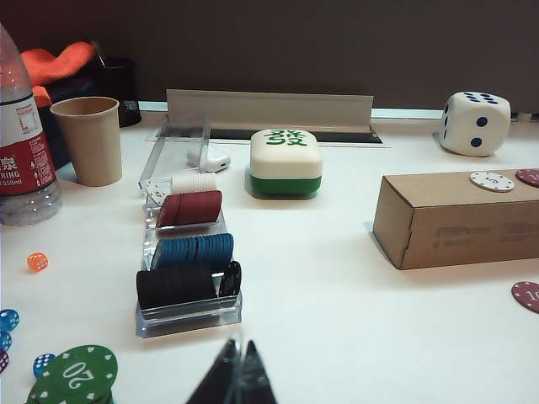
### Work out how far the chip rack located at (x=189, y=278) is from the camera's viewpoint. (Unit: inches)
About 10.9 in from the camera.

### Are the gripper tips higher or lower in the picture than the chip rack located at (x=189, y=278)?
The gripper tips are lower in the picture.

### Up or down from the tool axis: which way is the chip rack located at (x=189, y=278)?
You'd move down.

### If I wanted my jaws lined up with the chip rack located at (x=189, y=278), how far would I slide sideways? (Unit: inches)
2.2 in left, approximately.

